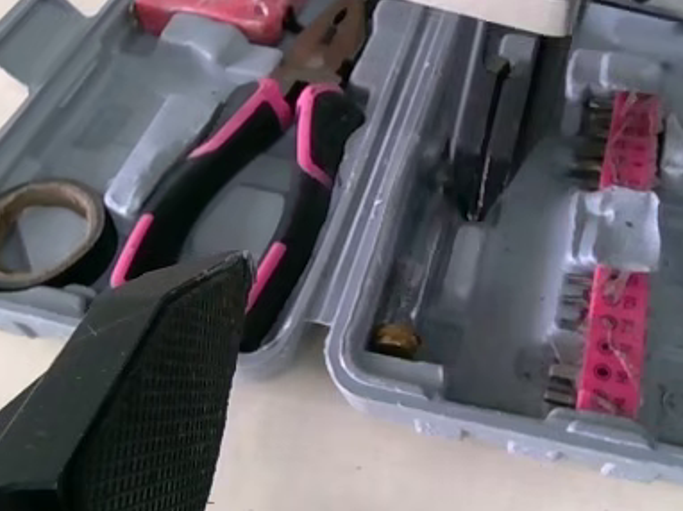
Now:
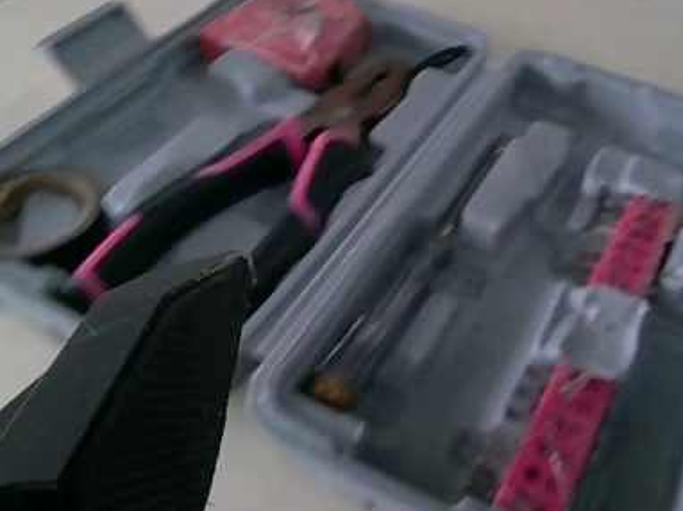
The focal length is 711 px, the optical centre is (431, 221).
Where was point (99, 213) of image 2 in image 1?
[105, 218]
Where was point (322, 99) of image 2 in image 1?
[286, 51]
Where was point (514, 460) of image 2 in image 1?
[583, 364]
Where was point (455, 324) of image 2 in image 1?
[486, 251]
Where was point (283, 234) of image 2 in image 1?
[303, 201]
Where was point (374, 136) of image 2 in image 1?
[354, 81]
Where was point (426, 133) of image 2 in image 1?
[405, 68]
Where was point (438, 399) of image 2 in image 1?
[492, 324]
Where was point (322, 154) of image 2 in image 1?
[313, 111]
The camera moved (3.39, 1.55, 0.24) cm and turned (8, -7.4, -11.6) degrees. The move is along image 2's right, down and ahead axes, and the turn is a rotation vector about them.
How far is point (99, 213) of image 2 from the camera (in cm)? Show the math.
In image 1: (105, 218)
Lens distortion: small
Corrected for the turn = (105, 218) rotated by (-8, 7.4, 11.6) degrees = (206, 261)
Shift in x = 206 - 99 = 107 px
Pixels from centre = 206 - 431 = -225 px
Depth = (focal length × move right - pixels from centre × move ahead) / shift = (711 × 3.39 - (-225) × 0.24) / 107 = (2410.29 - (-54)) / 107 = 2464.29 / 107 = 23.0 cm
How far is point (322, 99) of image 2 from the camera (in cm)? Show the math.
In image 1: (286, 51)
Lens distortion: small
Corrected for the turn = (286, 51) rotated by (-8, 7.4, 11.6) degrees = (407, 139)
Shift in x = 407 - 322 = 85 px
Pixels from centre = 407 - 431 = -24 px
Depth = (focal length × move right - pixels from centre × move ahead) / shift = (711 × 3.39 - (-24) × 0.24) / 85 = (2410.29 - (-5.76)) / 85 = 2416.05 / 85 = 28.4 cm
